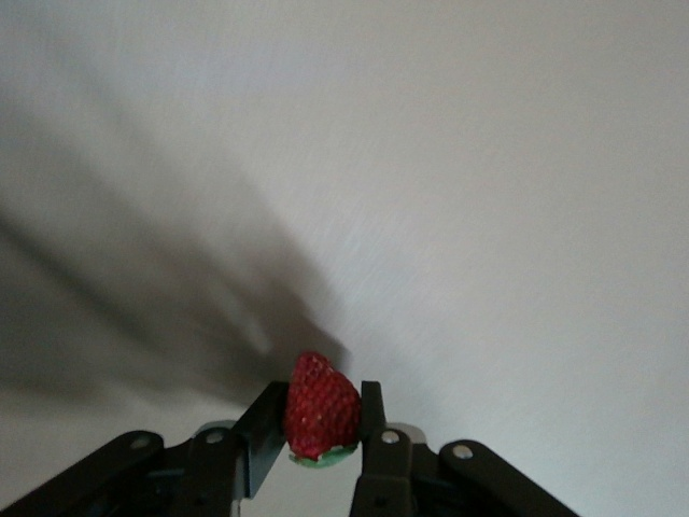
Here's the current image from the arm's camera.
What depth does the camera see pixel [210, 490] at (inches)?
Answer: Pixel [210, 490] sits about 3.4 inches away.
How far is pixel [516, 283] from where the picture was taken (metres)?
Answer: About 0.180 metres from the camera.
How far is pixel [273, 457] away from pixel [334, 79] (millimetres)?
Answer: Roughly 125 millimetres.
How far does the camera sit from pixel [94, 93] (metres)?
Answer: Looks like 0.110 metres.
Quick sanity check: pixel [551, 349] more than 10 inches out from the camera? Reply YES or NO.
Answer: NO
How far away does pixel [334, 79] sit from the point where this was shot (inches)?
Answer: Pixel [334, 79] sits about 5.1 inches away.
